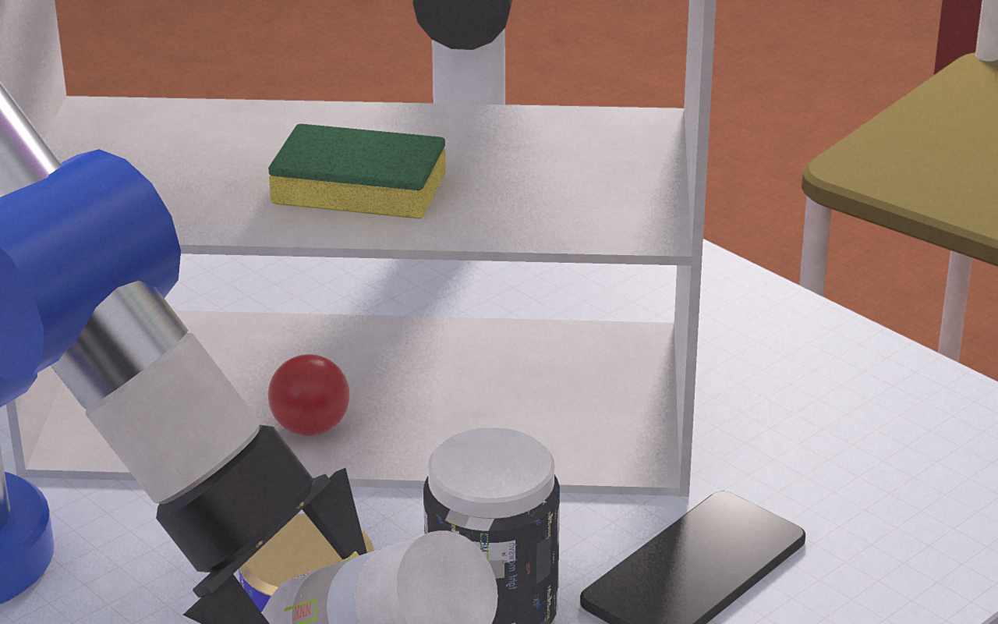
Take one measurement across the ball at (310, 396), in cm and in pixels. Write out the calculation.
True size ≈ 5.5 cm
Edges: (280, 366), (337, 423)
Size in pixels = √((337 - 280)² + (423 - 366)²) = 81 px
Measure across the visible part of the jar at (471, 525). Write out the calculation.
True size ≈ 8.0 cm
Edges: (424, 525), (558, 525)
Size in pixels = 558 - 424 = 134 px
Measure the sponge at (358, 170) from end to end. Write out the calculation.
True size ≈ 11.2 cm
Edges: (271, 162), (441, 178)
Size in pixels = √((441 - 271)² + (178 - 162)²) = 171 px
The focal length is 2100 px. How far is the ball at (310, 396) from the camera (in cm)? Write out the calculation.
Distance = focal length × true size / size in pixels = 2100 × 5.5 / 81 = 142.6 cm
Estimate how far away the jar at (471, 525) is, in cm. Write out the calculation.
Distance = focal length × true size / size in pixels = 2100 × 8.0 / 134 = 125.4 cm
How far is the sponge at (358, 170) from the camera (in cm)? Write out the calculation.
Distance = focal length × true size / size in pixels = 2100 × 11.2 / 171 = 137.5 cm
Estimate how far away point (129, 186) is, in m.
1.090
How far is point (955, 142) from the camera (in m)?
2.325
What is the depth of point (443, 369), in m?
1.536
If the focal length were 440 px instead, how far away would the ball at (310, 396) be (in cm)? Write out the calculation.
Distance = focal length × true size / size in pixels = 440 × 5.5 / 81 = 29.9 cm
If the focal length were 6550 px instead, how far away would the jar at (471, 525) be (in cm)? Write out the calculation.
Distance = focal length × true size / size in pixels = 6550 × 8.0 / 134 = 391.0 cm
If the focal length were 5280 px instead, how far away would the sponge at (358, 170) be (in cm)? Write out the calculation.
Distance = focal length × true size / size in pixels = 5280 × 11.2 / 171 = 345.8 cm
